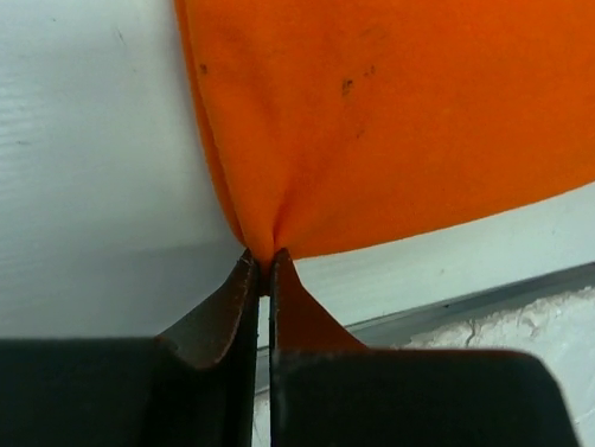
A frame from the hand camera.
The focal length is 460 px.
- Estimate the distance between the camera and the spot at pixel (x=269, y=30).
- ~11.8cm.
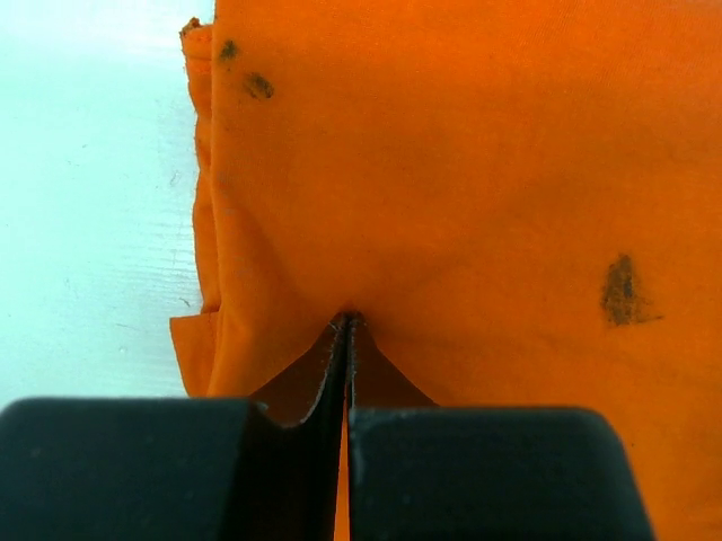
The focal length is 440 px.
- Estimate the distance between the camera and the spot at pixel (x=234, y=296).
- ~13.0cm.
